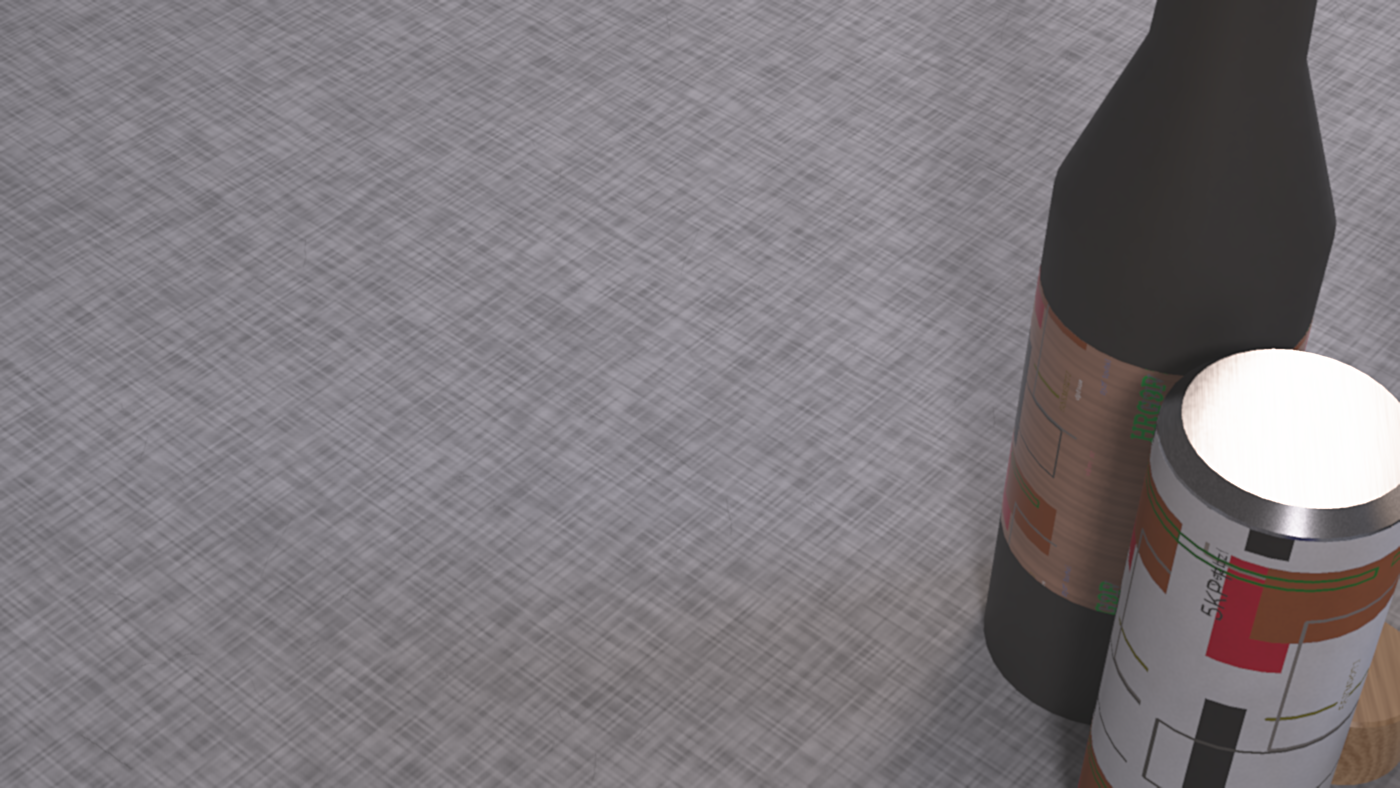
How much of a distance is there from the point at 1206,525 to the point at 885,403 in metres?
0.214

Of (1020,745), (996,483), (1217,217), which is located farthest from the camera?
(996,483)

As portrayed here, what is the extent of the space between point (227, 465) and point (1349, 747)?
0.297 meters

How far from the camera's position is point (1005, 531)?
56.2 cm

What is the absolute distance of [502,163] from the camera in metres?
0.734

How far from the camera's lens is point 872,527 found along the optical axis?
620 millimetres

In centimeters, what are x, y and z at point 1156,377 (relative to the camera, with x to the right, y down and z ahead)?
(9.6, -0.3, 49.6)

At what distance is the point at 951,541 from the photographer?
61.7cm

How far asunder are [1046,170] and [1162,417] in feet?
0.944

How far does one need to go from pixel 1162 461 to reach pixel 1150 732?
6.7cm

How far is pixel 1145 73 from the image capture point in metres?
0.474

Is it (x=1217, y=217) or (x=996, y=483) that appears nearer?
(x=1217, y=217)

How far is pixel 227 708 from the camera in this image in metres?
0.569

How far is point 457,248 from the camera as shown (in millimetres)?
702

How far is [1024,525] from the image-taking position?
54.9cm

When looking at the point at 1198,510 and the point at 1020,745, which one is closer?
the point at 1198,510

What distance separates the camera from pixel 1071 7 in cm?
80.9

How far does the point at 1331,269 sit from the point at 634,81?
230 millimetres

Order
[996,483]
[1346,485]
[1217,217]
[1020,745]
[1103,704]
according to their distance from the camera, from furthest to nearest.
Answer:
[996,483] > [1020,745] > [1103,704] > [1217,217] > [1346,485]

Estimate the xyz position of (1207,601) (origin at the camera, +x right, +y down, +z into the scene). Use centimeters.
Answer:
(9.9, 4.1, 45.9)

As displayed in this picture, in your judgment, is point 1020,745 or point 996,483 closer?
point 1020,745

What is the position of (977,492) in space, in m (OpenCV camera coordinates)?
(0.075, 0.026, 0.631)

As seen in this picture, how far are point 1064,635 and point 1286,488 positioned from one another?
0.122m
